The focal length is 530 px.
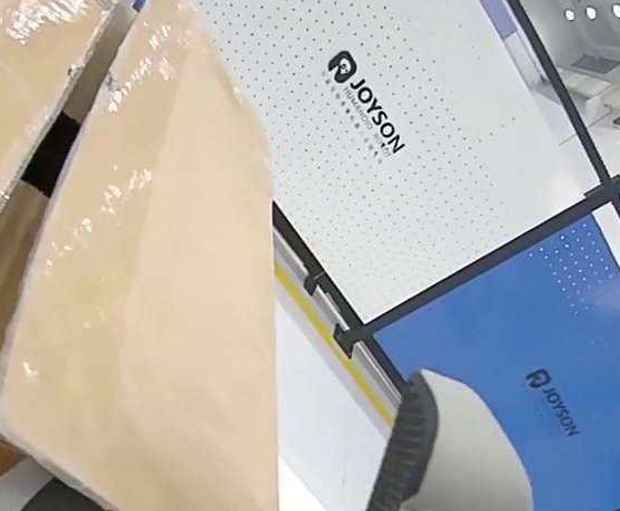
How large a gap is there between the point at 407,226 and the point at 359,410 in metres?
0.77

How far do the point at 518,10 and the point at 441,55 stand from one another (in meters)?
0.27

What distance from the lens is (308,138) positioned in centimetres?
222.5

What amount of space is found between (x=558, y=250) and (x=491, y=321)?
0.38 metres

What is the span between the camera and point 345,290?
241.6cm

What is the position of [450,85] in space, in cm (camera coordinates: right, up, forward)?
(46.9, 56.1, 206.9)

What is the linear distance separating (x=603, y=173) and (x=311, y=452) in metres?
1.43

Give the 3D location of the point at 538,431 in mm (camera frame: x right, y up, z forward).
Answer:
(1050, -826, 2474)

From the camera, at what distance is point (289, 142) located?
2237 mm

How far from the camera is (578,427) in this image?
242.9cm

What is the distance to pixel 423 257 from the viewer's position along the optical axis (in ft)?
7.55

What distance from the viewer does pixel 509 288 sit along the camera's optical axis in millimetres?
2279

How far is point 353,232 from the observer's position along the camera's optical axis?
2319 mm

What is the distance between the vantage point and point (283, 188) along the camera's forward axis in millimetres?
2306

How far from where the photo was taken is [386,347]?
247.8 centimetres

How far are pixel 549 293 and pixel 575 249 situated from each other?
19.6 cm

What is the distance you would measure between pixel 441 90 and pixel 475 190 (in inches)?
15.12

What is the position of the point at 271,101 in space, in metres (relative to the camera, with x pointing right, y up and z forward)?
(-0.162, 0.563, 2.199)
